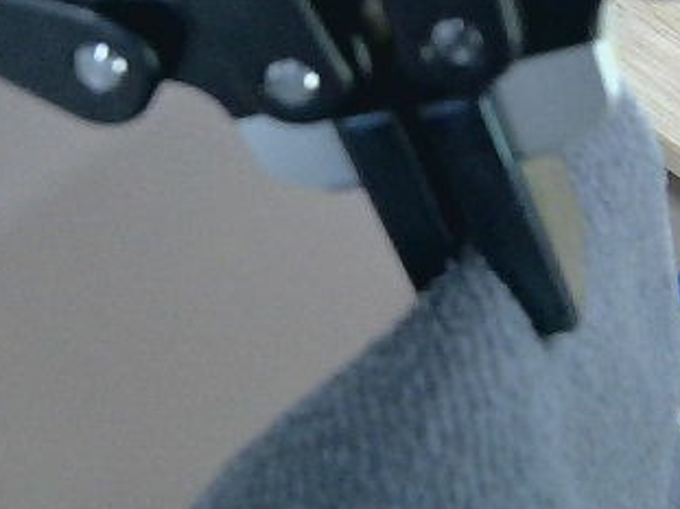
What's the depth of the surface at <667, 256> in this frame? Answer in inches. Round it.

6 inches

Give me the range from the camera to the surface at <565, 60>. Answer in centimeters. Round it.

11 centimeters

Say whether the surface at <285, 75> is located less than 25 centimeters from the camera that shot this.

Yes

